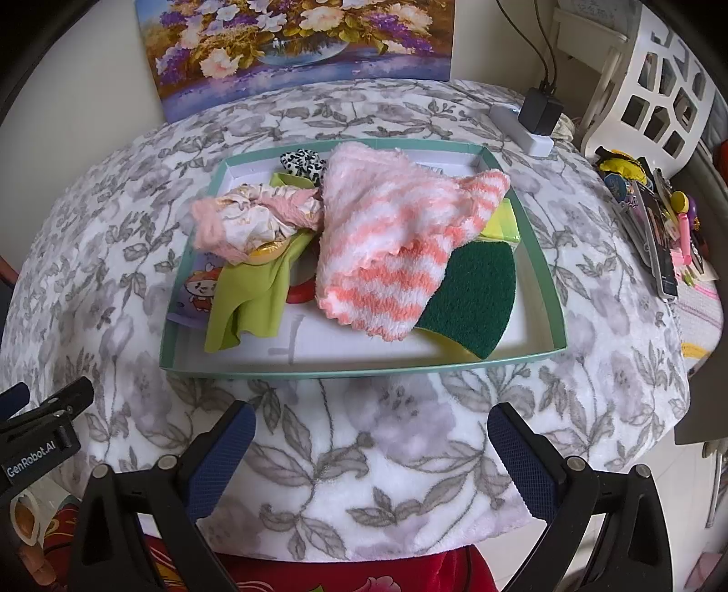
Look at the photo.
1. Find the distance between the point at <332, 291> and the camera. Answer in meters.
It's roughly 0.160 m from the lens.
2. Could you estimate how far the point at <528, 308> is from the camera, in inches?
7.9 in, roughly.
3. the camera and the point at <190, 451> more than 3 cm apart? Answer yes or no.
Yes.
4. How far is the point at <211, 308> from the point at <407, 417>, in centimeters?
~15.3 cm
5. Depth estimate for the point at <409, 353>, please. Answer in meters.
I'd estimate 0.190 m.
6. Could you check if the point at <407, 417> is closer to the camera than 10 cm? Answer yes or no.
No.
